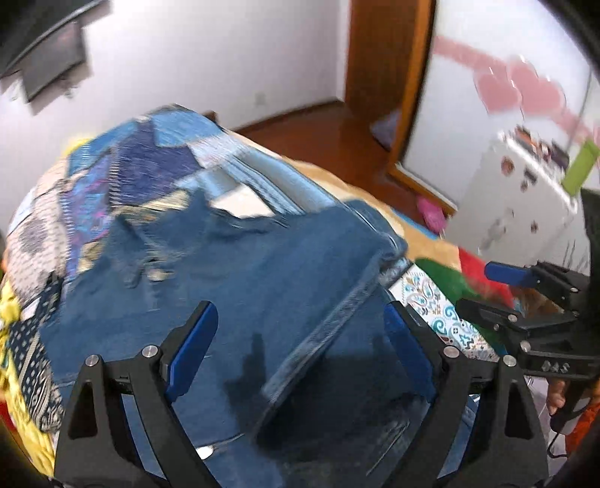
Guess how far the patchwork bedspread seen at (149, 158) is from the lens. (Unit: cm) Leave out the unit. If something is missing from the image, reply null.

42.1

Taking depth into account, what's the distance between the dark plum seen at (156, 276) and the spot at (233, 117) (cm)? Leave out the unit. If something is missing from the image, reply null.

null

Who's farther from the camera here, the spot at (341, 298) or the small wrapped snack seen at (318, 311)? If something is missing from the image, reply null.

null

